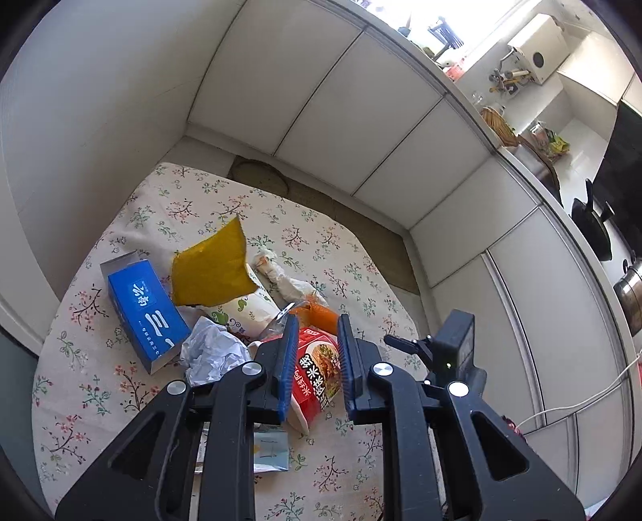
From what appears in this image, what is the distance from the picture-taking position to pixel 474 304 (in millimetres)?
824

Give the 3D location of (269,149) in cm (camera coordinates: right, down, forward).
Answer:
(-20.8, -45.1, 90.6)

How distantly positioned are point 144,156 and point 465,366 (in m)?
0.85

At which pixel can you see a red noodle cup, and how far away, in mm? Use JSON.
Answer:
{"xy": [317, 377], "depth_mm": 233}

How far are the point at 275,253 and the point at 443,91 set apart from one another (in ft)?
2.96

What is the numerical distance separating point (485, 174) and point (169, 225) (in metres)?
1.21

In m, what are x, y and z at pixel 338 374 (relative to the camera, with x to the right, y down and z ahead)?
(0.020, 0.126, 0.259)

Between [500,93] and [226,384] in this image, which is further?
[500,93]

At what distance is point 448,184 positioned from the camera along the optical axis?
1047 mm

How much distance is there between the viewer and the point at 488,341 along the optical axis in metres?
0.71

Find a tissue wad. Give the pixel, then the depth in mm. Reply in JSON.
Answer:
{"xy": [281, 277], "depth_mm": 338}

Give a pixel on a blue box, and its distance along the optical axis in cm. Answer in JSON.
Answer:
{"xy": [145, 313], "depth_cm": 19.9}

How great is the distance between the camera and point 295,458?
0.747 ft

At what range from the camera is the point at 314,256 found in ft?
1.45

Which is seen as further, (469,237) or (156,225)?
(469,237)

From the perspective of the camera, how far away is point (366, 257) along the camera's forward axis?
55.5 centimetres

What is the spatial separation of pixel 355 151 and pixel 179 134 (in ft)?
2.35

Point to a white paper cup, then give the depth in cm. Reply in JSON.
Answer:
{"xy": [245, 309], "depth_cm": 26.4}

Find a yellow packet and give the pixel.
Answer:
[213, 265]

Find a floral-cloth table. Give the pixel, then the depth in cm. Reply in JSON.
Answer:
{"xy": [120, 225], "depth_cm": 27.7}

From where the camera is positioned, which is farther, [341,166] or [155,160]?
[341,166]

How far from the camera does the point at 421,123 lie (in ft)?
2.67

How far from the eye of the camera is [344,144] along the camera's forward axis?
2.958 feet
